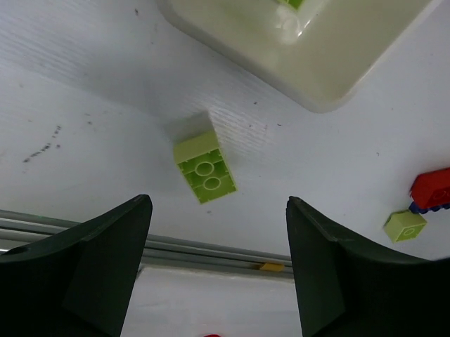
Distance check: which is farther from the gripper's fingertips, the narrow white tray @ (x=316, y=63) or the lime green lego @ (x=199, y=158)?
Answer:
the narrow white tray
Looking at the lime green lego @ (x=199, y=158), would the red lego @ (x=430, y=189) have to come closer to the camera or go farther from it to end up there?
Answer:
closer
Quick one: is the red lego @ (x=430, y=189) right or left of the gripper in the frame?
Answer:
right
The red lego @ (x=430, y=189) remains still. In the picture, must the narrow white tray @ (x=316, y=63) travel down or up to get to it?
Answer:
down
